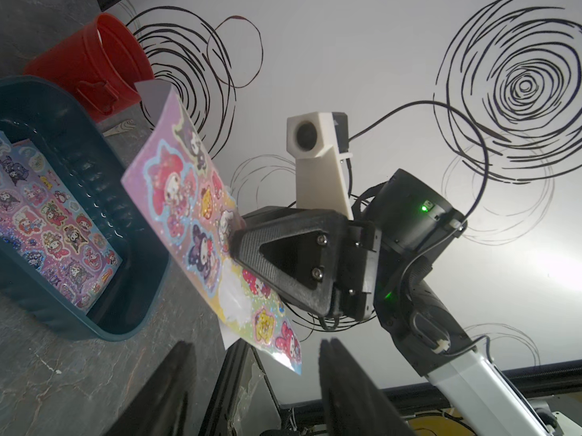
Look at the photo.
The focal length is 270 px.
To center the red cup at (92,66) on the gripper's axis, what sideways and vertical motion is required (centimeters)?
18.0 centimeters left; 7.8 centimeters up
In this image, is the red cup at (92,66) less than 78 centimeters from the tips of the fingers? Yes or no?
yes
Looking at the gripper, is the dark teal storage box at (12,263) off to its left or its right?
left
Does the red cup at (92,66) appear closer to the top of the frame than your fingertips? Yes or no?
yes
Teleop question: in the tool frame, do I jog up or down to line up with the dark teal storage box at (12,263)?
down
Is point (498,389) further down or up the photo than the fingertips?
down
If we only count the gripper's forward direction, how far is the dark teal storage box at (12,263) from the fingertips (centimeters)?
9.6 centimeters
